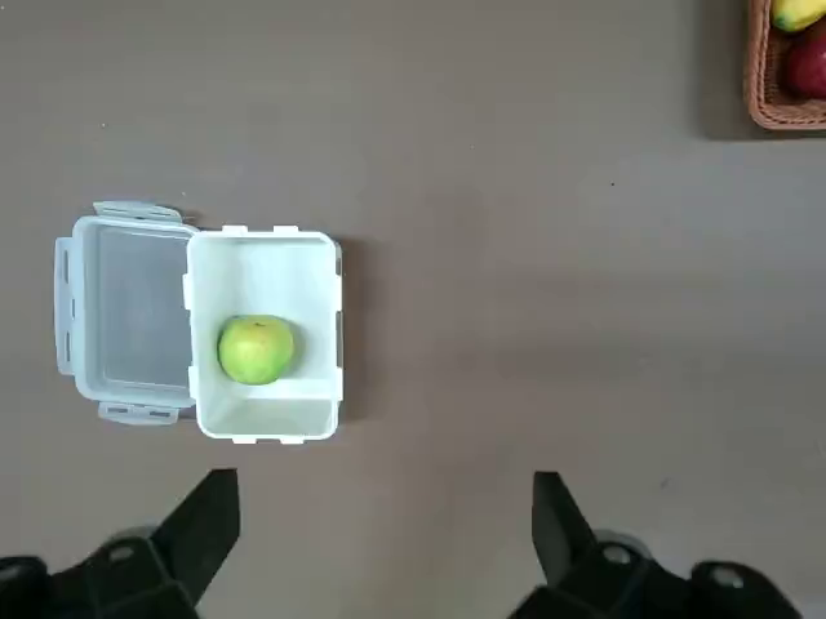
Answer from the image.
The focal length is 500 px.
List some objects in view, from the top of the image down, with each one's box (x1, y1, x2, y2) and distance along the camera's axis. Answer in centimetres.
brown wicker basket: [746, 0, 826, 130], 56.1 cm
white plastic container: [54, 202, 196, 426], 61.7 cm
white plastic container: [183, 226, 343, 444], 60.6 cm
green apple: [218, 315, 294, 386], 53.8 cm

